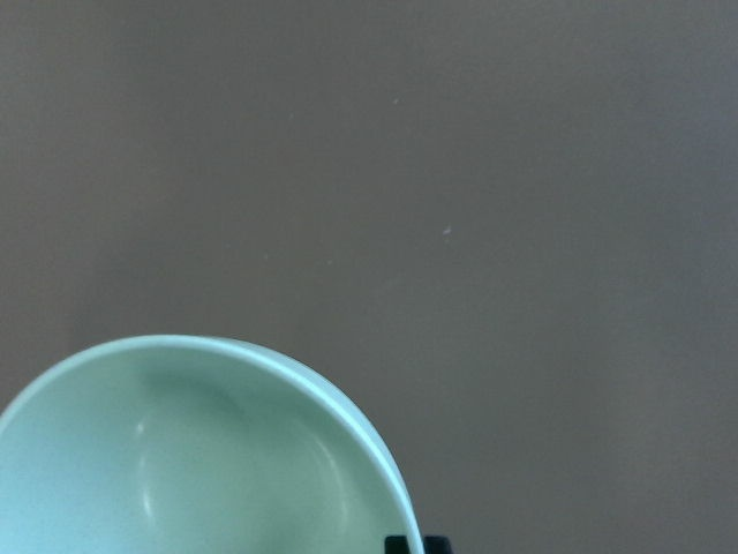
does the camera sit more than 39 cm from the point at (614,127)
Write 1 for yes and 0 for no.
0

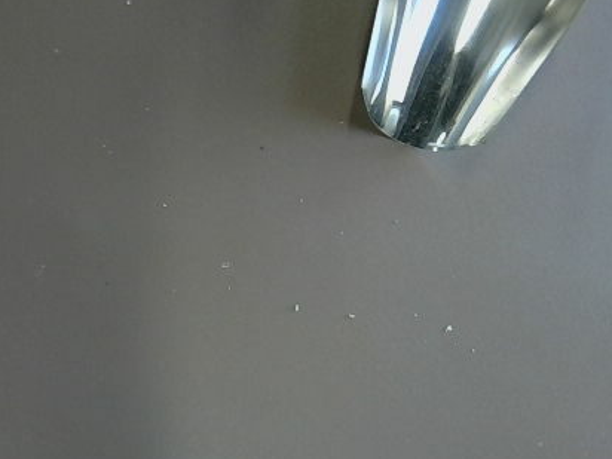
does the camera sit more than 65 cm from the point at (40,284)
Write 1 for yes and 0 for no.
0

